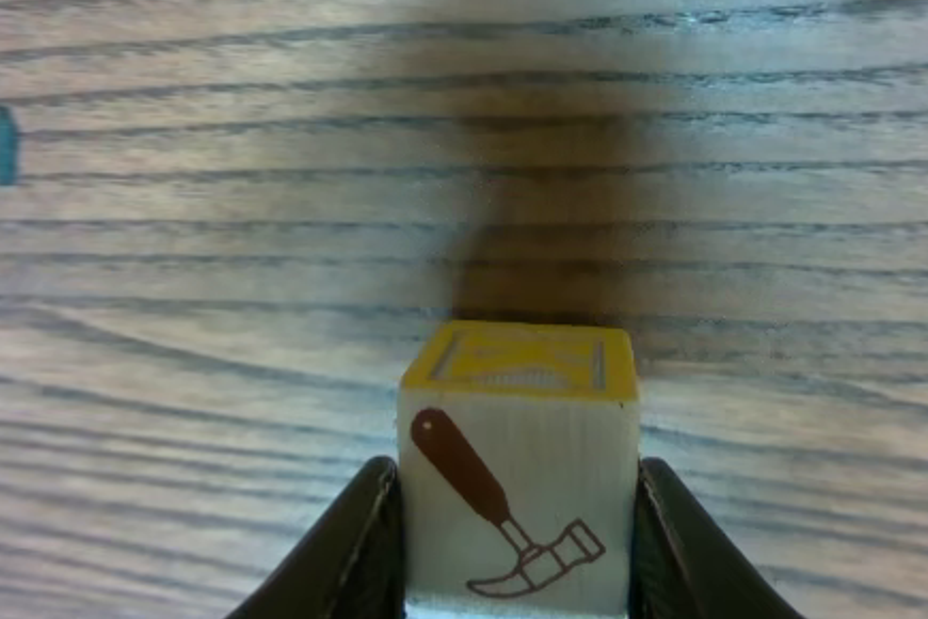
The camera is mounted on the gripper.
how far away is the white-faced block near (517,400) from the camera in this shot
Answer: 8.3 centimetres
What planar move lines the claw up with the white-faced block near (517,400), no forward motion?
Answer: right by 0.1 centimetres, then up by 1.9 centimetres
